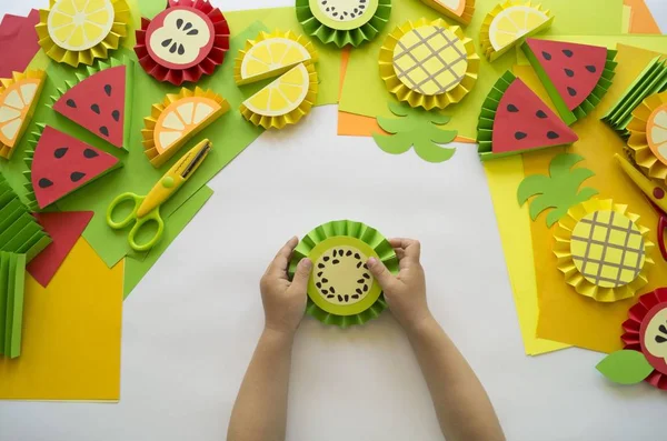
Prompt: Between the paper watermelon slice at (518, 121) and the green paper rosette at (344, 272), how far is it?
Options: 5.3 in | 2.6 in | 11.0 in
Response: 11.0 in

Prompt: does the camera sit more than 70 in from the scissors at (157, 197)
Options: No | Yes
Response: No

Prompt: What depth would a depth sensor at the camera report for the paper watermelon slice at (518, 121)?
Options: 37.1 in | 60.4 in
Response: 37.1 in

Prompt: How far away does the red watermelon wedge at (571, 74) sit from the point where this was shot?
Options: 37.5 in | 9.4 in | 18.8 in
Response: 37.5 in

Prompt: What's the camera's distance to the green paper rosette at (344, 272)?
Options: 35.4 in | 17.0 in | 74.0 in
Response: 35.4 in

Prompt: The yellow paper rosette at (603, 250) is how far from the camera?
Options: 70.5 in | 36.0 in | 18.4 in | 9.4 in
Response: 36.0 in

Prompt: From this vantage point, how far off is pixel (76, 11)?
Options: 39.1 in | 78.9 in | 159.3 in | 19.4 in
Response: 39.1 in

Prompt: How far away does pixel (29, 61) sit from the point where this was shot?
Options: 20.1 in | 39.3 in
Response: 39.3 in

